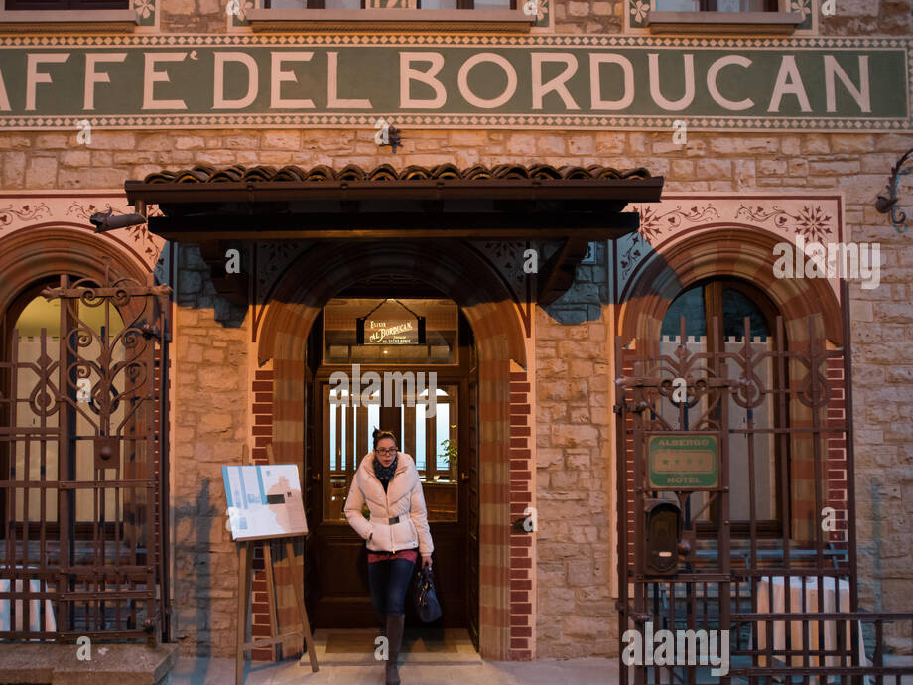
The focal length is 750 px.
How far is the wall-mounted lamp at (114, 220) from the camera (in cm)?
479.7
